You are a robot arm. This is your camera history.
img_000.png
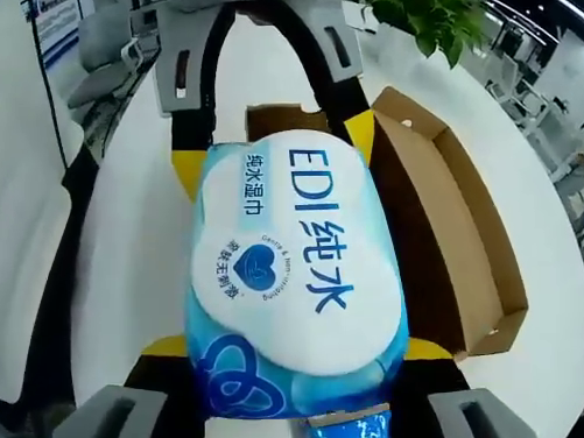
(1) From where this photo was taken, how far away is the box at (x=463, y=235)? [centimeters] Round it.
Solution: 23 cm.
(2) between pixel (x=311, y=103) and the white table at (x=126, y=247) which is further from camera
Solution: Pixel (x=311, y=103).
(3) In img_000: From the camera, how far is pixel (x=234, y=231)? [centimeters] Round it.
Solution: 9 cm.
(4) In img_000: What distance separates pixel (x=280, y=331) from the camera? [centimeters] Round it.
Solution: 7 cm.
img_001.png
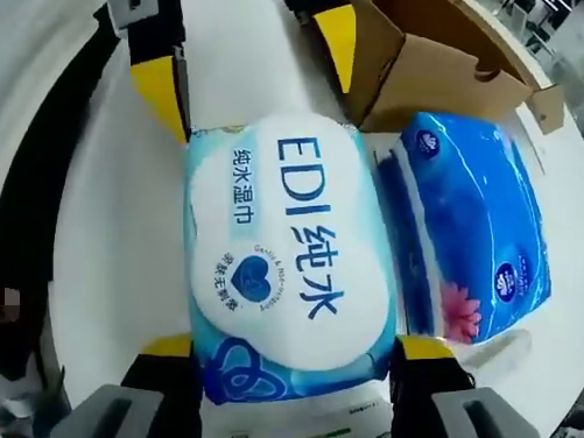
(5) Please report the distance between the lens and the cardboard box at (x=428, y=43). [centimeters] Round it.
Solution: 9 cm.
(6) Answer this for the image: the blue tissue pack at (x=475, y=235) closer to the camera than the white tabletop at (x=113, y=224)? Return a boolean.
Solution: True
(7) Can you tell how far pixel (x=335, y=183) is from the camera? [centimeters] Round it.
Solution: 10 cm.
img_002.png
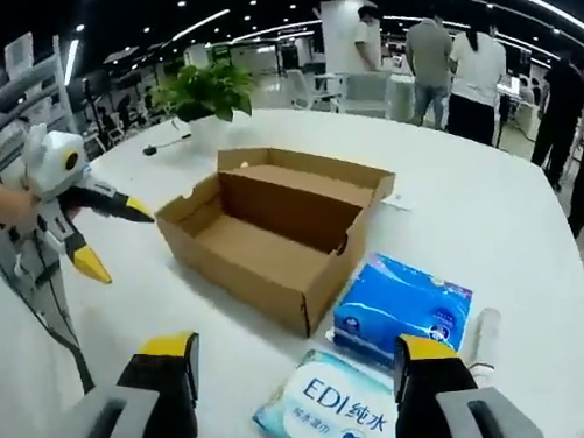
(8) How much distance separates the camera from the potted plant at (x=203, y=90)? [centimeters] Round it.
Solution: 66 cm.
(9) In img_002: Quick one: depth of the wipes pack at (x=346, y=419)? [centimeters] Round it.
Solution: 14 cm.
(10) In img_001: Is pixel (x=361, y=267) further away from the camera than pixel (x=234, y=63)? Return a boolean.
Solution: False
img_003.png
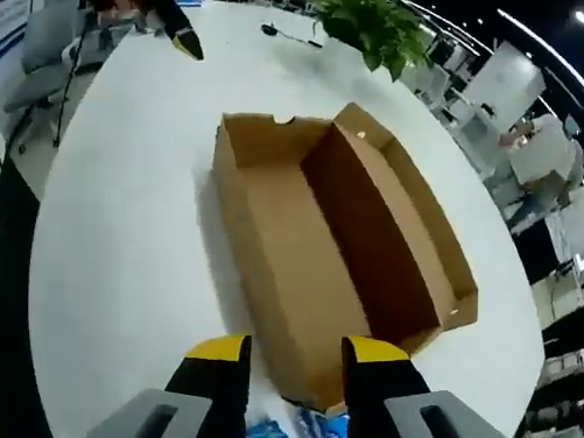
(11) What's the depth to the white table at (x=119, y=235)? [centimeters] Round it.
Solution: 22 cm.
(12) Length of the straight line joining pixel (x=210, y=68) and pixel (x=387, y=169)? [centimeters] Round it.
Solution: 46 cm.
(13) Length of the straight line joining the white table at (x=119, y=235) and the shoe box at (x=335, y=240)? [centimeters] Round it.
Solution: 27 cm.
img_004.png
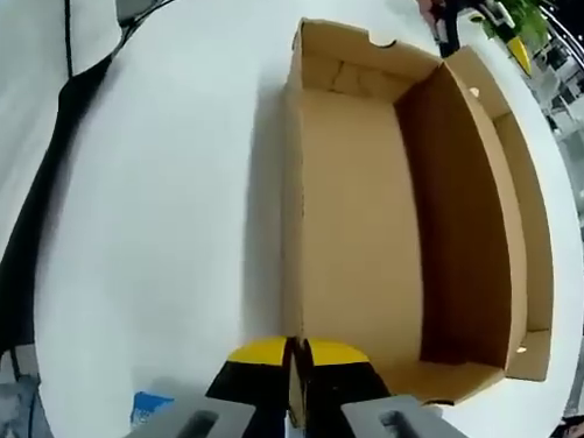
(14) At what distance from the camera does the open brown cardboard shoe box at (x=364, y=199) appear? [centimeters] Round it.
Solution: 21 cm.
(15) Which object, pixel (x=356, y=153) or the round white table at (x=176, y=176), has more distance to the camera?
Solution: Pixel (x=356, y=153).
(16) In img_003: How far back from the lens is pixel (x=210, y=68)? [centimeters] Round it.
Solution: 48 cm.
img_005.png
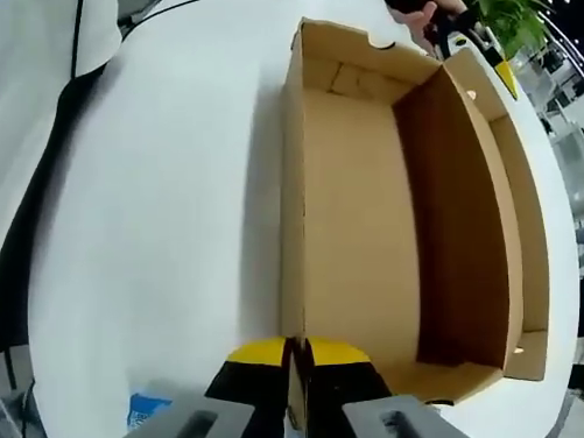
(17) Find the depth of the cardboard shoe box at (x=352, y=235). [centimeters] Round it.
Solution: 20 cm.
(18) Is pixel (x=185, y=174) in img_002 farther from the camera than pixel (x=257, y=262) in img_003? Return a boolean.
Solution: True
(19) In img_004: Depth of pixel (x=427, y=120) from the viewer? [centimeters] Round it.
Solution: 21 cm.
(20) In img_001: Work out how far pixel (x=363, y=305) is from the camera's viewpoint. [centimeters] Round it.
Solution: 8 cm.
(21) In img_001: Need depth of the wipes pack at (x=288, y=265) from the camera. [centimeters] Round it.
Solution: 9 cm.
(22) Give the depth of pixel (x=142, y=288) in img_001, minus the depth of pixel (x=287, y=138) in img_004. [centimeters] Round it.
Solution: -5 cm.
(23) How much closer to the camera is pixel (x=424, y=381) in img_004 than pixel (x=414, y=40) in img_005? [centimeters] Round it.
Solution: 13 cm.
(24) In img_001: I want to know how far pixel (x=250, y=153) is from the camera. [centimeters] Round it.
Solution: 10 cm.
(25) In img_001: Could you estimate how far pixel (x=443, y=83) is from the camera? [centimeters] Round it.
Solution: 12 cm.
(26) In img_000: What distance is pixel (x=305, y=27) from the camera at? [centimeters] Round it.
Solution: 10 cm.
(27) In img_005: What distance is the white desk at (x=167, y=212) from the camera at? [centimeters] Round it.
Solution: 18 cm.
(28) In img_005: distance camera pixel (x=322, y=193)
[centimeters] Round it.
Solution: 21 cm.
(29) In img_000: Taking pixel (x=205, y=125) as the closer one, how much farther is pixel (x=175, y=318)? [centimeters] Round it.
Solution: 11 cm.
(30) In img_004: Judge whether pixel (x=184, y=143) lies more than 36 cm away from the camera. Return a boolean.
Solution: False
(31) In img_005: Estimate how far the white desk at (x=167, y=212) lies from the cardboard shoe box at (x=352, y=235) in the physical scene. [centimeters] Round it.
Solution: 15 cm.
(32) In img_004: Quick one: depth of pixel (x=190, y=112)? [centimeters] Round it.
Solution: 21 cm.
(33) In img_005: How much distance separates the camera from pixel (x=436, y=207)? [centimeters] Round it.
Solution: 20 cm.
